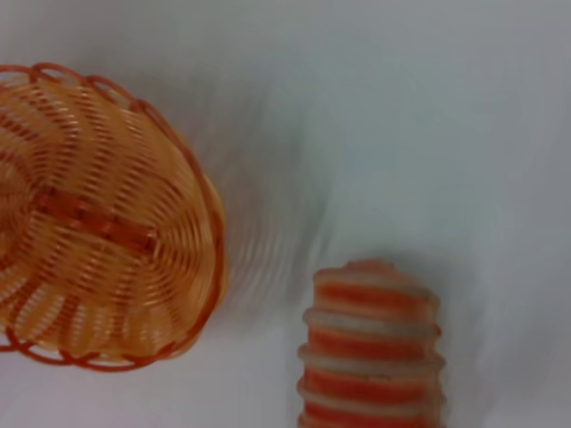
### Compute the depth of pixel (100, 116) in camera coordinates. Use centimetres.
29cm

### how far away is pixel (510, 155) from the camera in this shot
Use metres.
0.24m

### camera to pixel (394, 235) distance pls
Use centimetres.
25cm

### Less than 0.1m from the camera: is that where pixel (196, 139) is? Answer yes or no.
no

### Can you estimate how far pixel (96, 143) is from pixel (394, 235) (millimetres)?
169mm

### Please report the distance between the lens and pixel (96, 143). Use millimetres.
298mm

